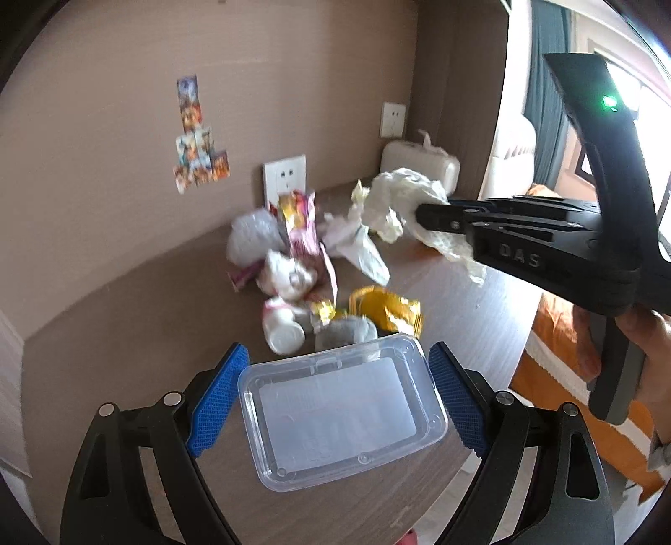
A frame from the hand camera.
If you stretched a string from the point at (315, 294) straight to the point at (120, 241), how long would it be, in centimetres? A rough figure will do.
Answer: About 29 centimetres, straight-line.
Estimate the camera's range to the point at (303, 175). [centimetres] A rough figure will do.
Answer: Roughly 43 centimetres from the viewpoint.
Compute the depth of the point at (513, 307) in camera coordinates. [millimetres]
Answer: 278 millimetres or so.
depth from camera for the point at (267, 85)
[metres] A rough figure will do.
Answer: The point at (267, 85) sits about 0.29 metres away.
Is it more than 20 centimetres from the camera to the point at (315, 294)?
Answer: yep
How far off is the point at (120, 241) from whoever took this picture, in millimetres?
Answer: The point at (120, 241) sits about 265 millimetres away.
